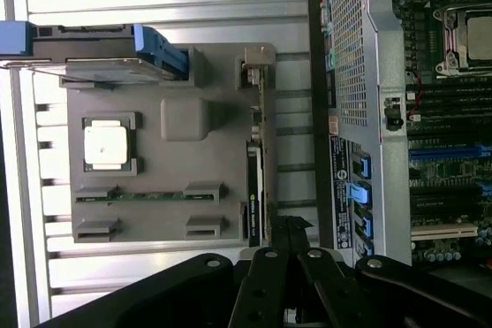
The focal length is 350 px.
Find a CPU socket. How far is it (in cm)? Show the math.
Position in the image: (482, 34)
Opposite edges: (480, 4), (482, 75)
Apparent span = √((482 − 480)² + (75 − 4)²) = 71 px
Physical span ≈ 7.3 cm
Distance from the camera = focal length × physical span ÷ apparent span = 350 × 7.3 ÷ 71 = 36.0 cm
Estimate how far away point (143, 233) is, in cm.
36.9
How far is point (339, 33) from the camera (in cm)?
29.7
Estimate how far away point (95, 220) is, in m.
0.365
